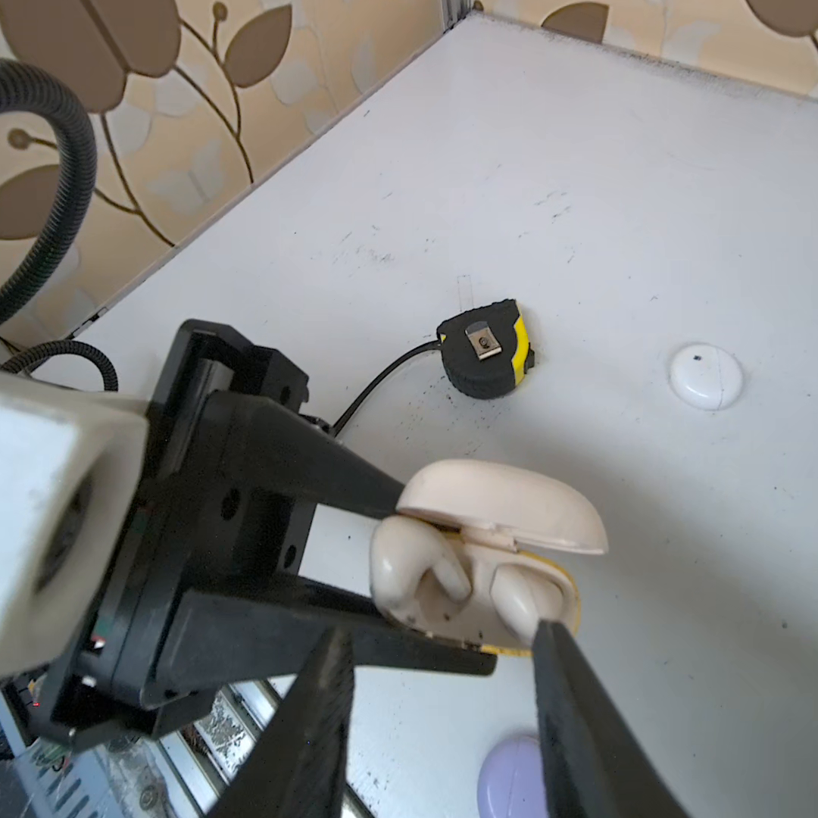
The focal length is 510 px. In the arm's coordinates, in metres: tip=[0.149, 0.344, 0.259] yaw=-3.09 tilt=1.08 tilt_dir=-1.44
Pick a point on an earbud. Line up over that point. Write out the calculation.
Earbud: pixel (528, 601)
Where the gripper would land: (464, 679)
Error right in the picture ≈ 0.018 m
Error up in the picture ≈ 0.014 m
Picture right, in the arm's axes = (cos(yaw), sin(yaw)) = (cos(-3.09), sin(-3.09)) = (-0.999, -0.052)
Picture up, in the arm's axes = (-sin(yaw), cos(yaw)) = (0.052, -0.999)
Move = error right * picture right + error up * picture up = 0.018 * (-0.999, -0.052) + 0.014 * (0.052, -0.999) = (-0.017, -0.015) m
Target = tip + move = (0.149, 0.344) + (-0.017, -0.015) = (0.132, 0.329) m
Distance to move = sqrt((-0.017)^2 + (-0.015)^2) = 0.023 m
Already lined up (within 0.02 m)? 0.023 >= 0.02, so no
